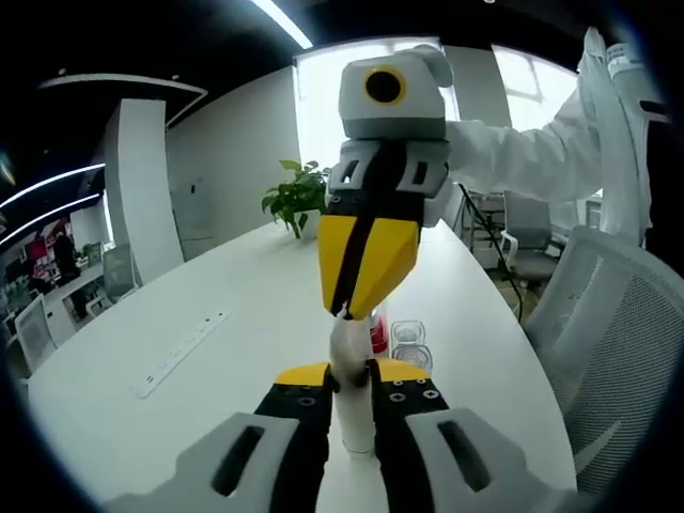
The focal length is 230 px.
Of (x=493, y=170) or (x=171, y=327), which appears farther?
(x=171, y=327)

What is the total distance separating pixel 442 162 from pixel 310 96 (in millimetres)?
2651

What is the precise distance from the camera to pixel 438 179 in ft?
0.377

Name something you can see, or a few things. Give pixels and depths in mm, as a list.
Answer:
- white table [214,353]: 314 mm

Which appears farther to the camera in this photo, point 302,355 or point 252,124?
point 252,124

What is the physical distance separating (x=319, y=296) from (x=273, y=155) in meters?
2.321

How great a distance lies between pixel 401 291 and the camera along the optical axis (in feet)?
1.504

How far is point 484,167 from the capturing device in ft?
0.657

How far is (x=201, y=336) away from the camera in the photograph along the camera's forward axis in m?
0.357

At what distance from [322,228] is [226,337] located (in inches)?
14.12

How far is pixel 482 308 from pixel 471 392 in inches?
7.63

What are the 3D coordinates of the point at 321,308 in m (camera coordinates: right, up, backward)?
(-0.050, -0.102, -0.433)

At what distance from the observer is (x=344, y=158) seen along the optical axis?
0.484 ft

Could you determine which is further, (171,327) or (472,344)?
(171,327)

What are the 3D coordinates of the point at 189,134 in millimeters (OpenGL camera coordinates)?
(-2273, 1769, -2305)

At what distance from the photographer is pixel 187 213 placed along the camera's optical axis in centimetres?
267.1

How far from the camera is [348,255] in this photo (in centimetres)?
10.8

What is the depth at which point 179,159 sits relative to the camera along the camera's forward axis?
243.6 cm
